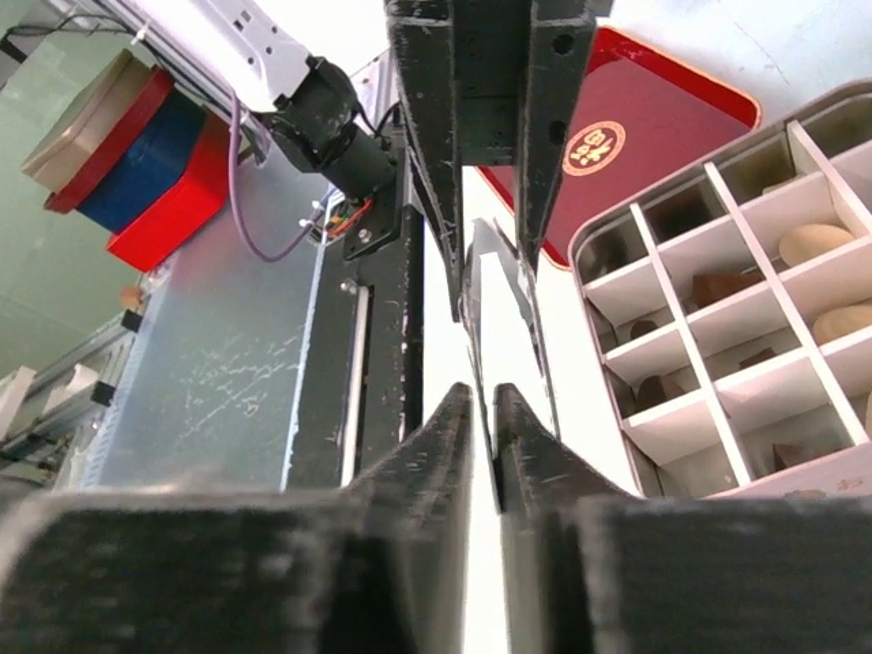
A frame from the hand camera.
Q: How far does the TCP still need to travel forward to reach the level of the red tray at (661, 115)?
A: Approximately 324 millimeters.
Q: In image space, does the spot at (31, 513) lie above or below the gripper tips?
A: Below.
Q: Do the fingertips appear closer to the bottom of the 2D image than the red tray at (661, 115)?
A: Yes.
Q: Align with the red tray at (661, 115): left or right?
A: Right!
